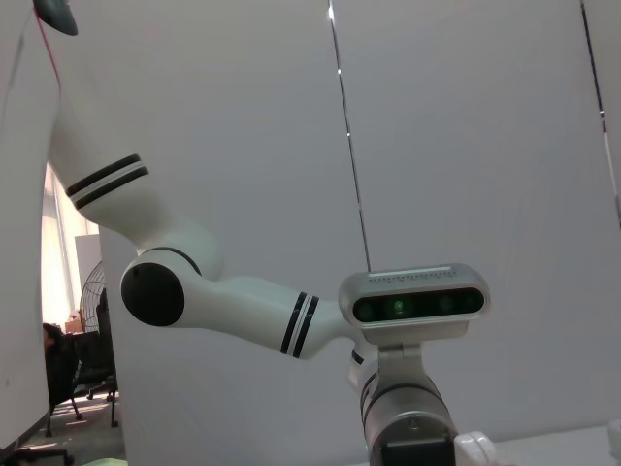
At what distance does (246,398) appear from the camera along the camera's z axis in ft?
3.015

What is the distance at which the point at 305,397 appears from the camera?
923 mm

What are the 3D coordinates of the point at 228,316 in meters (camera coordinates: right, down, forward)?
(-0.083, 0.077, 0.553)

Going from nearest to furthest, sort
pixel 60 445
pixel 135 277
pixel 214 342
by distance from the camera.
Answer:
1. pixel 135 277
2. pixel 214 342
3. pixel 60 445

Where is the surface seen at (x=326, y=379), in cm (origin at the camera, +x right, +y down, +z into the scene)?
(1.5, 22.8, 92.6)

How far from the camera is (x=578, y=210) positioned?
0.950m

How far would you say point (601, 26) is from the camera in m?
0.941

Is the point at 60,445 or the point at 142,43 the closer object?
the point at 142,43

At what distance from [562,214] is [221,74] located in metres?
0.588

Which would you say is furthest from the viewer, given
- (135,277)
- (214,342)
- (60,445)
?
(60,445)

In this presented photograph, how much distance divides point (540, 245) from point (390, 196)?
0.253 meters

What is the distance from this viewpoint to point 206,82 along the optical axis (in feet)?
3.073

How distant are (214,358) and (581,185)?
2.117 feet

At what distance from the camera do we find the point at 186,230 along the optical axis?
1.952 ft

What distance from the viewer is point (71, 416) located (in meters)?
3.637

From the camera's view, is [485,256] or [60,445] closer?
[485,256]

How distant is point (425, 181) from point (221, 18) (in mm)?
415

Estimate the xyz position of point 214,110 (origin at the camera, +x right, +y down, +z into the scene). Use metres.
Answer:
(-0.162, -0.197, 0.935)

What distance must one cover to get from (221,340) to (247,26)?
499mm

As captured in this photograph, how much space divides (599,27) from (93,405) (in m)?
3.597

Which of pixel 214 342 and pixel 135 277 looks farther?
pixel 214 342

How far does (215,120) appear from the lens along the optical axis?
0.935 m

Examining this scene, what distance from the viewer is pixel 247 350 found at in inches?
36.34
